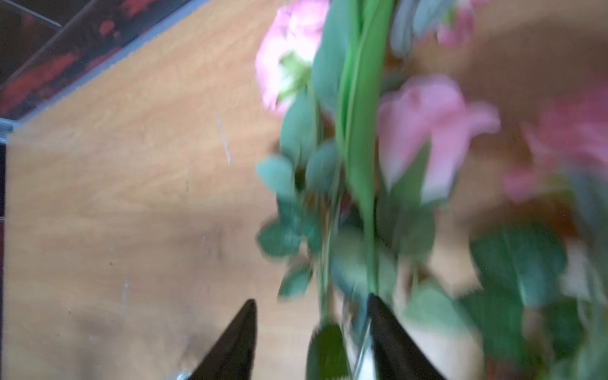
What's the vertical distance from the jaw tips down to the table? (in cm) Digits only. 6.7
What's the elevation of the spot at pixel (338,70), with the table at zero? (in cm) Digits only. 6.2
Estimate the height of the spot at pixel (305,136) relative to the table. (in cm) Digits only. 2.1
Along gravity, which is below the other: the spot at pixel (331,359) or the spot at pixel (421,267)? spot at pixel (421,267)
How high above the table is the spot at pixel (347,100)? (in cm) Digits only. 6.2
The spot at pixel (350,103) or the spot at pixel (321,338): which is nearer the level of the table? spot at pixel (321,338)
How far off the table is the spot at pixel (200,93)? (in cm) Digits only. 0.0
